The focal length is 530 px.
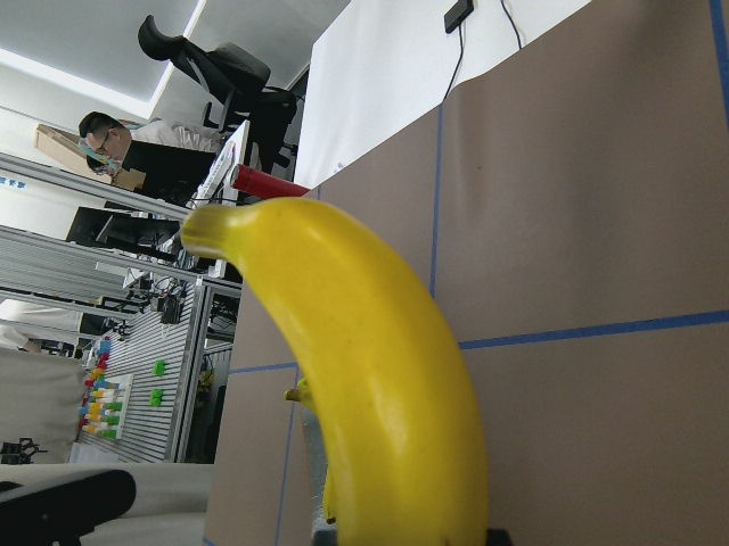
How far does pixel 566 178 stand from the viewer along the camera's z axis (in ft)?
2.011

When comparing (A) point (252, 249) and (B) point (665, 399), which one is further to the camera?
(B) point (665, 399)

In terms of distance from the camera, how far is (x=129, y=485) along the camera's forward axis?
29.0 centimetres

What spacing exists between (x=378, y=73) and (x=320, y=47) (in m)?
0.521

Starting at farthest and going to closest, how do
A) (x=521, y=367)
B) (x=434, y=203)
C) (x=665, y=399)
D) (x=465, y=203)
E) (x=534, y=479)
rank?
(x=434, y=203) > (x=465, y=203) > (x=521, y=367) > (x=534, y=479) > (x=665, y=399)

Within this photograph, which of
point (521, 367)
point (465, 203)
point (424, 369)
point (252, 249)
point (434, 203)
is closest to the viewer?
point (424, 369)

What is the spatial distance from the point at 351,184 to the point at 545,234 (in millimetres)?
547

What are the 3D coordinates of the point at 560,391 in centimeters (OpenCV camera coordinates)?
(20.6, 12.7, 55.2)

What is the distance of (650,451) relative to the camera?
46.1 centimetres

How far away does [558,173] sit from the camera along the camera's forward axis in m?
0.624

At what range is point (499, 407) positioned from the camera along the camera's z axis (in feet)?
2.027

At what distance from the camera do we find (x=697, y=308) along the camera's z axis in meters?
0.456

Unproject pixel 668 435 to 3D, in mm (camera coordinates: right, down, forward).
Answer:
(262, 142, 452)

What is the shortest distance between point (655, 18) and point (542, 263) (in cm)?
28.6

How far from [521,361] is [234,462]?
2.944 feet

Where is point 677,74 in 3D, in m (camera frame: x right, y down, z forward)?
(0.312, -0.197, 0.523)

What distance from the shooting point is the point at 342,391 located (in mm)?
131

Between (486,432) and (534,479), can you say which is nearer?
(534,479)

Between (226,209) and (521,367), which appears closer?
(226,209)

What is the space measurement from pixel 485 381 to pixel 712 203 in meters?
0.312

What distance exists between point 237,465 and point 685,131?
1.124m

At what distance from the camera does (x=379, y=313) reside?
131 millimetres

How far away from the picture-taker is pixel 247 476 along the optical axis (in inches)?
46.19
